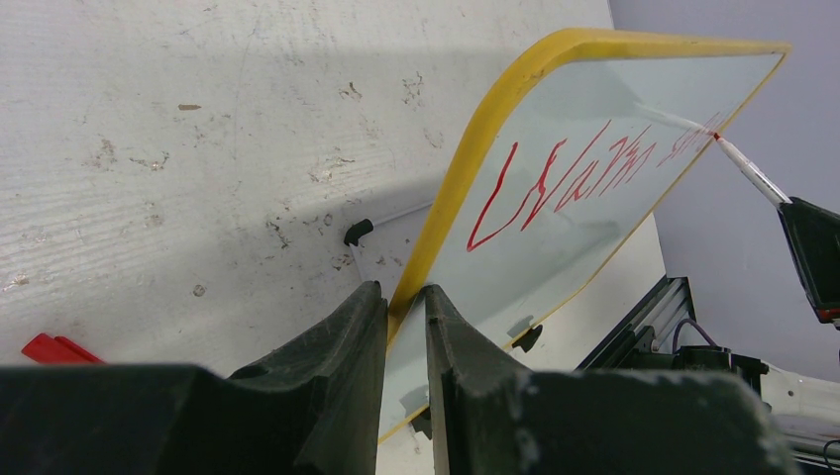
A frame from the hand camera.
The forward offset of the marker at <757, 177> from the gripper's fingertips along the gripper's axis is 7 inches.
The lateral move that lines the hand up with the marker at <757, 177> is 11 inches right.
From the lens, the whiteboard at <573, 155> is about 6 inches away.
